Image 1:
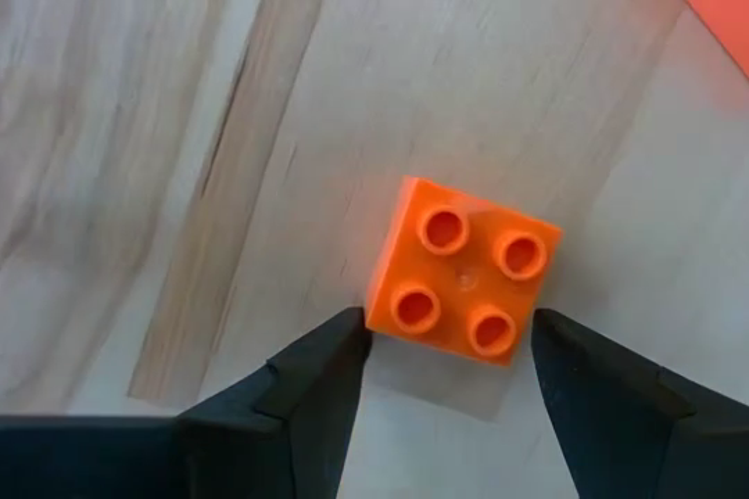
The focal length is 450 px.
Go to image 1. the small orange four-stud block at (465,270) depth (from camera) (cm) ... 9.4
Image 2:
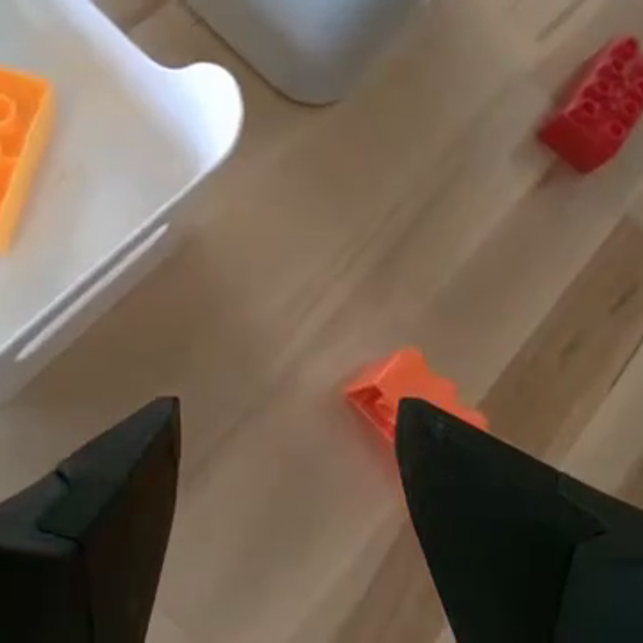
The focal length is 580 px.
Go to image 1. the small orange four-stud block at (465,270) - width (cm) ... 3.4
